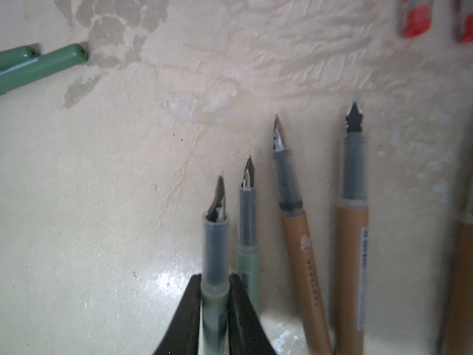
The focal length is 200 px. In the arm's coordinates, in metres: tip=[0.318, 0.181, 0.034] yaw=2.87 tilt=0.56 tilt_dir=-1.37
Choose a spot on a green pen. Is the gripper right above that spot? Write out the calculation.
Green pen: pixel (11, 77)
Going straight down, the gripper lands at: (212, 289)
Gap right in the image ≈ -0.143 m
Gap up in the image ≈ 0.115 m
Image right, in the arm's axes = (cos(yaw), sin(yaw)) = (cos(2.87), sin(2.87)) = (-0.963, 0.268)
Image up, in the arm's axes = (-sin(yaw), cos(yaw)) = (-0.268, -0.963)
Move = gap right × image right + gap up × image up = -0.143 × (-0.963, 0.268) + 0.115 × (-0.268, -0.963) = (0.107, -0.149) m
New position = tip + move = (0.318, 0.181) + (0.107, -0.149) = (0.425, 0.032) m
Length of the move = √(0.107² + (-0.149)²) = 0.183 m
Lined up (within 0.02 m)? 0.183 ≥ 0.02, so no
